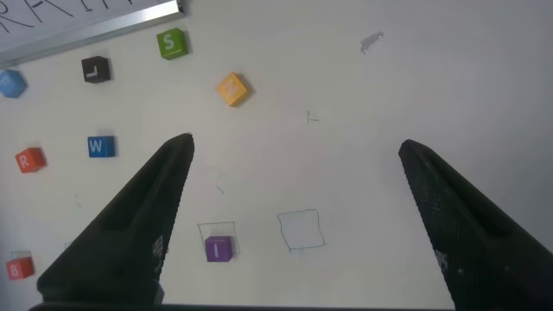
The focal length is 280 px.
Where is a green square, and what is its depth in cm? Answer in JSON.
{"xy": [171, 42], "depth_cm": 34.2}
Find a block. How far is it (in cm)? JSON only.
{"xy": [15, 89], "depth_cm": 40.5}
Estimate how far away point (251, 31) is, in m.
0.337
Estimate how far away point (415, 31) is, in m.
0.301
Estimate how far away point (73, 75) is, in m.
0.395
